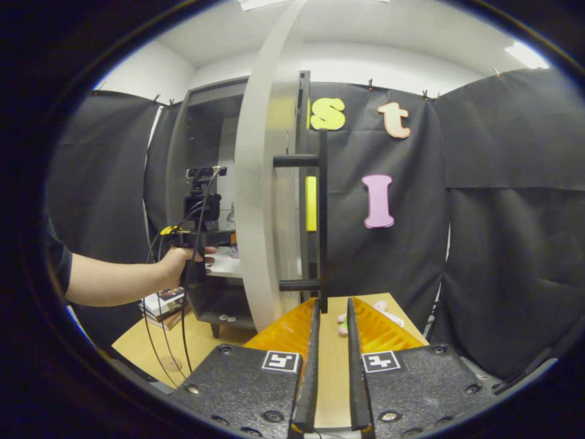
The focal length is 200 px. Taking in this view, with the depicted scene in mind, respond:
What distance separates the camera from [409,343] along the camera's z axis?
63 mm

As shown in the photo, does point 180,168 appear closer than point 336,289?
Yes

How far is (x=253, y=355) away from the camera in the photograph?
0.212 feet

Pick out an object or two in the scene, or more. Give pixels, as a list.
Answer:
- cabinet door (252,200)

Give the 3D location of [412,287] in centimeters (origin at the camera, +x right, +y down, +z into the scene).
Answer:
(70.9, 47.4, 95.9)

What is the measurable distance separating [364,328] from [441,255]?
127.2cm

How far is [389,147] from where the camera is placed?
0.995m

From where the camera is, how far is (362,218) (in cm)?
98.8

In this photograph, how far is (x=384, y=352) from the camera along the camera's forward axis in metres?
0.056

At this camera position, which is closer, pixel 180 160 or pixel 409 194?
pixel 180 160

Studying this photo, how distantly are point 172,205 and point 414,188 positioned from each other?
3.831 ft

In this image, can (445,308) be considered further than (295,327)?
Yes

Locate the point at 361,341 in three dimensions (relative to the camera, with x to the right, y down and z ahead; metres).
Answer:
(0.029, 0.067, 0.073)

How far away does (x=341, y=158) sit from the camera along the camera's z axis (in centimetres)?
100.0

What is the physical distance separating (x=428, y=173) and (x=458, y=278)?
823mm

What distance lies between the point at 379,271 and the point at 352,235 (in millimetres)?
293

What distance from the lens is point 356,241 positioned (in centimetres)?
98.7

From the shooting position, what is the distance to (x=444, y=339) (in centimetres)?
91.3
